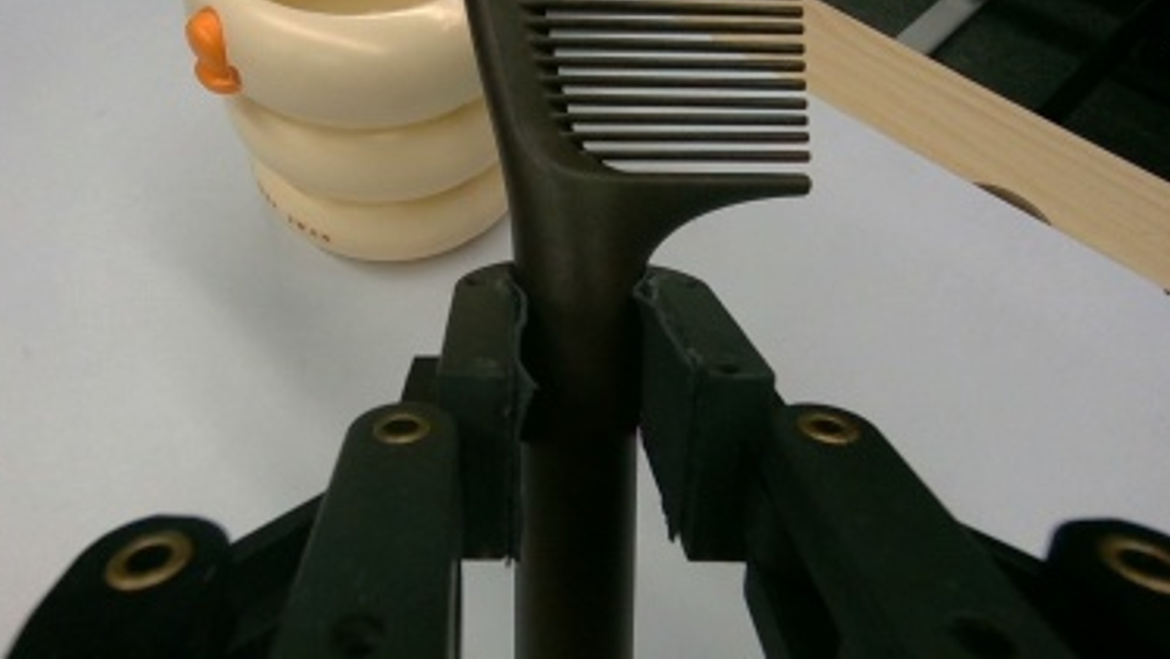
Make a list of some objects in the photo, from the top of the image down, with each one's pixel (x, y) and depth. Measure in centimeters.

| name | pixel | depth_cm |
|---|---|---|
| cream ceramic cup | [415, 161] | 19.7 |
| cream ceramic cup | [428, 227] | 22.4 |

